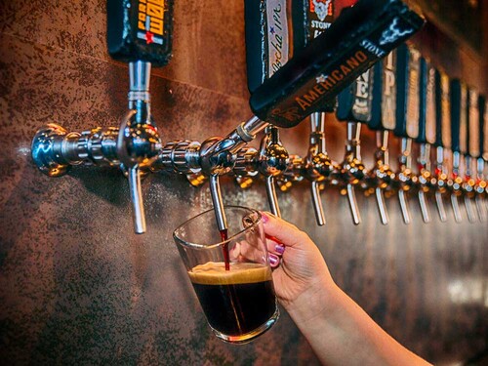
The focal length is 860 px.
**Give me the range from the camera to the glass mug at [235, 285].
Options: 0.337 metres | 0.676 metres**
0.676 metres

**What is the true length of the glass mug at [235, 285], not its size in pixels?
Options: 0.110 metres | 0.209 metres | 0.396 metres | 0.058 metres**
0.110 metres

